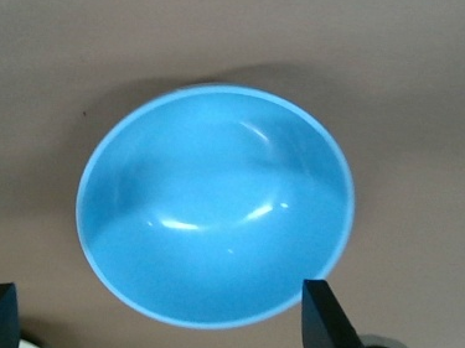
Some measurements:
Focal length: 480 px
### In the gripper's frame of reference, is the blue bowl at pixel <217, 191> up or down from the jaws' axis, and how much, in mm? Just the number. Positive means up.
+4

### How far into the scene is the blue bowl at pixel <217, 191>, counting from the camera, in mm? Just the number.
280

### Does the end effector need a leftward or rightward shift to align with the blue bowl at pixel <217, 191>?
right

